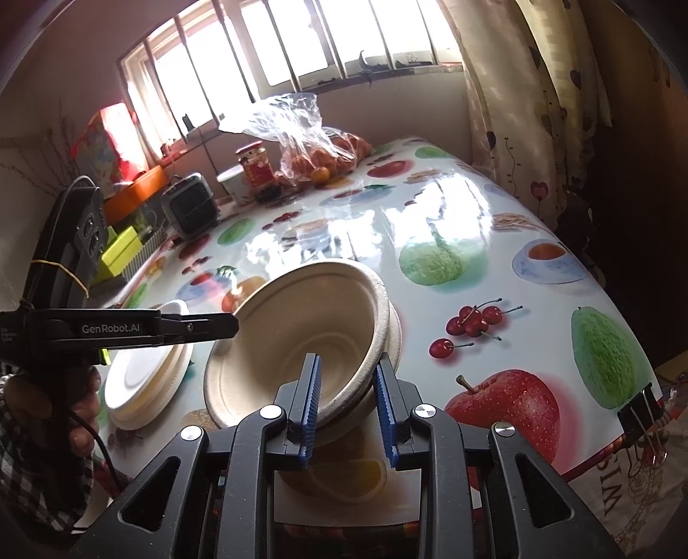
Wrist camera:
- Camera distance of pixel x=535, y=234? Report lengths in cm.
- I'd say 22.9cm.
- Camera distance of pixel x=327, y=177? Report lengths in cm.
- I'd say 51.5cm.
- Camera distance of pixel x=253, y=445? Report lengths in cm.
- I'd say 6.1cm.
